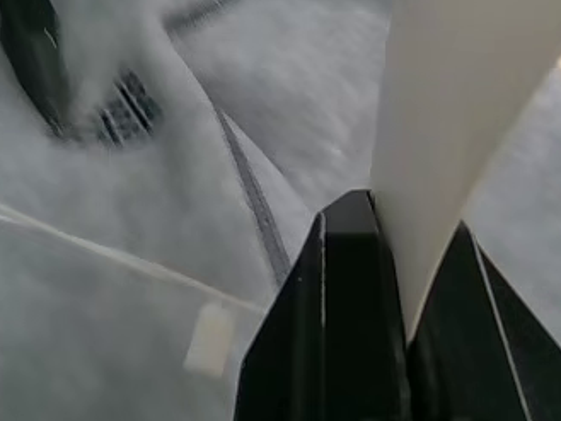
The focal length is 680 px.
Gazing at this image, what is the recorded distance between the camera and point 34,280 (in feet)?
0.565

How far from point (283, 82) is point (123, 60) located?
0.049m

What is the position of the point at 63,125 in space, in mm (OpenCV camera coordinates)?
(-63, -25, 199)

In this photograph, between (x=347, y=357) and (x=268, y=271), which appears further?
(x=268, y=271)

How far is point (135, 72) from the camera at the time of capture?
19.8cm

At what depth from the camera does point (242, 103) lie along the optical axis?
0.644ft

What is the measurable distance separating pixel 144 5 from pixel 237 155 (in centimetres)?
6.5

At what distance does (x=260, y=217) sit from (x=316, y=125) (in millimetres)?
37

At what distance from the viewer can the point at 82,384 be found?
152 millimetres

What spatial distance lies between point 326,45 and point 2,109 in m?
0.098

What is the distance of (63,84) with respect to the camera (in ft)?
0.672

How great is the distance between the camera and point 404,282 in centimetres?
7.0

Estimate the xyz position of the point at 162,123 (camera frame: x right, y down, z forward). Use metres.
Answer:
(-0.033, -0.024, 0.189)

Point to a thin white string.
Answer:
(77,236)

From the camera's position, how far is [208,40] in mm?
209

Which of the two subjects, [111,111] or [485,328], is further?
[111,111]

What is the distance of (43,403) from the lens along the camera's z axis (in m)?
0.151
